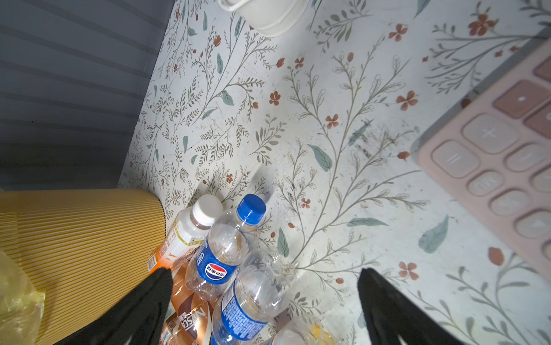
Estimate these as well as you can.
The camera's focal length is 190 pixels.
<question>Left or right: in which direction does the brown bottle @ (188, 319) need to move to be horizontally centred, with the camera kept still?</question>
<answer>right</answer>
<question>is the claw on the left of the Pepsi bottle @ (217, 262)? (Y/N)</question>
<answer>N</answer>
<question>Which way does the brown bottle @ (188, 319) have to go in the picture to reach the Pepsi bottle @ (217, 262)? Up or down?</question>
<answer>up</answer>
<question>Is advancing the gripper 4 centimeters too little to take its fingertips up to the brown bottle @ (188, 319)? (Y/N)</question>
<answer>Y</answer>
